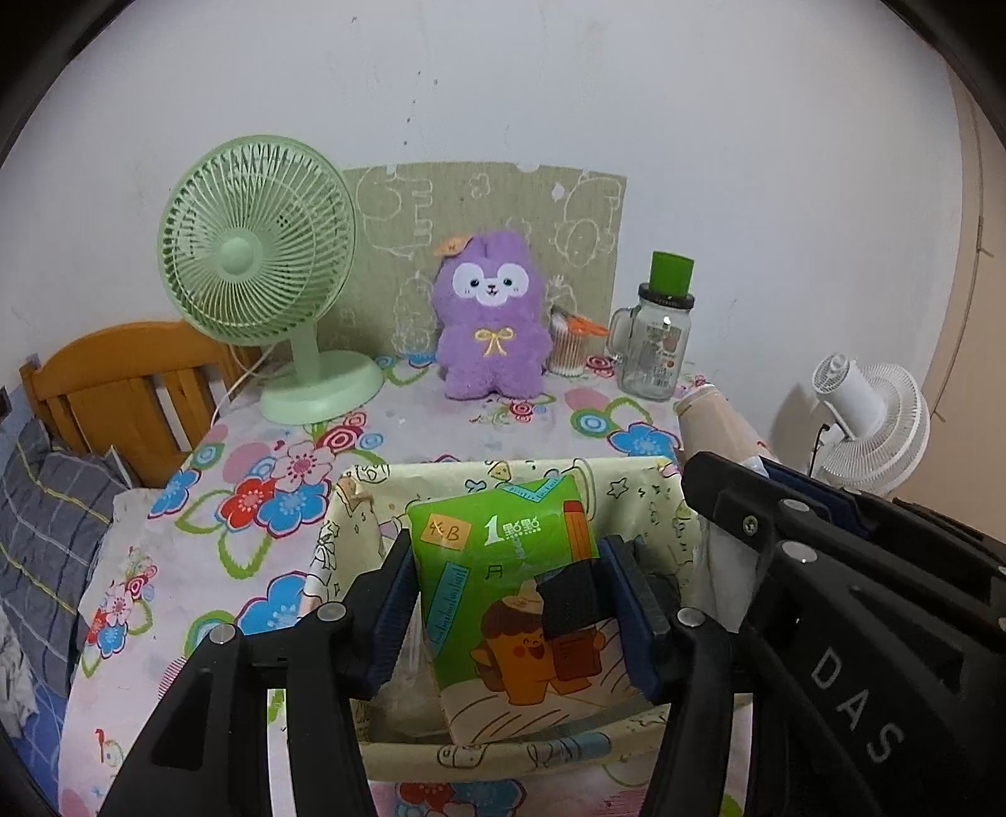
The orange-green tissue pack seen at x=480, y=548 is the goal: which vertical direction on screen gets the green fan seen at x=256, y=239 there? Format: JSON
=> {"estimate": "down"}
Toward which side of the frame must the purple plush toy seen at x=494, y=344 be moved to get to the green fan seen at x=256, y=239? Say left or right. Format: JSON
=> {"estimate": "left"}
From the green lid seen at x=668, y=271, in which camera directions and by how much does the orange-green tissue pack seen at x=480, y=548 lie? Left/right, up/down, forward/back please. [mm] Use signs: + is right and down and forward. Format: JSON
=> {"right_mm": -194, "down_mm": 224, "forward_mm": -289}
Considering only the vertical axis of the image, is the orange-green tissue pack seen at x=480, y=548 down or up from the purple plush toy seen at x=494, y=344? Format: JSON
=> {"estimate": "down"}
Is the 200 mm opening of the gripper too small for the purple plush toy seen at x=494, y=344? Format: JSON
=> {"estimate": false}
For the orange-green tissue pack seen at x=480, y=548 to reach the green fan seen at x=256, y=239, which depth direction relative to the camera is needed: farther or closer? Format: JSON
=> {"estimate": "farther"}
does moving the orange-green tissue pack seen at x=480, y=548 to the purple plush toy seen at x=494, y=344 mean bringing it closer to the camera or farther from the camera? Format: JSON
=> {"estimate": "farther"}
